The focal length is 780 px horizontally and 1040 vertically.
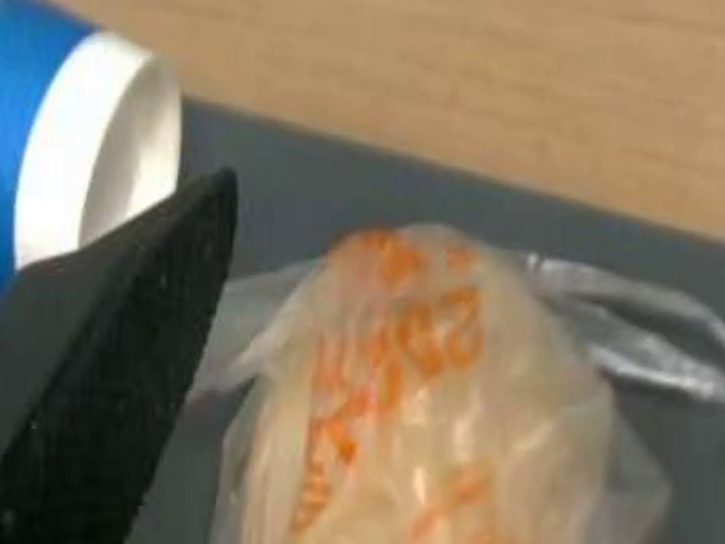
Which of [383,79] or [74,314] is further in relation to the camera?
[383,79]

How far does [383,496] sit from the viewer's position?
0.463 ft

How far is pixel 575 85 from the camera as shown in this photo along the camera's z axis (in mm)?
289

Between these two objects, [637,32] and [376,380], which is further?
[637,32]

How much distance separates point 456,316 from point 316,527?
0.04 meters

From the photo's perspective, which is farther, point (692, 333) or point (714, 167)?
point (714, 167)

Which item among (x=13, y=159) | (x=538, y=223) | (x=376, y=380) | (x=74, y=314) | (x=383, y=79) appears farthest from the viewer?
(x=383, y=79)

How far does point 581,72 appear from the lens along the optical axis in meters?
0.29

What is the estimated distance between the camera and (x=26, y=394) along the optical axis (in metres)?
0.08

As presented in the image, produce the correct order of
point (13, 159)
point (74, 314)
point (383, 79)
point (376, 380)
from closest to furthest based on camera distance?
point (74, 314) → point (376, 380) → point (13, 159) → point (383, 79)

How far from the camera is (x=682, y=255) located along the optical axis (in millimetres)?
238

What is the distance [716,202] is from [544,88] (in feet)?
0.24

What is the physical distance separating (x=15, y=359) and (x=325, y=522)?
71 millimetres

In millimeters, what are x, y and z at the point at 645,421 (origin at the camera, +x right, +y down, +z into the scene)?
(77, 31, 207)

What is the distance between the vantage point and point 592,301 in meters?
0.23

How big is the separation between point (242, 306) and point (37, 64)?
0.238 feet

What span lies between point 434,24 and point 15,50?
0.16m

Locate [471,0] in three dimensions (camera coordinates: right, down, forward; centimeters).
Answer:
(4.7, -8.7, 32.3)

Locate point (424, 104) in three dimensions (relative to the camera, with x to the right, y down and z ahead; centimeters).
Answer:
(2.4, -4.7, 28.7)

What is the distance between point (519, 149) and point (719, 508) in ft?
0.38

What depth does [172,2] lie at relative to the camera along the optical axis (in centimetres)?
33.1

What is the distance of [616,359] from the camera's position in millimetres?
219

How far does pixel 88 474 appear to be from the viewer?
87 mm
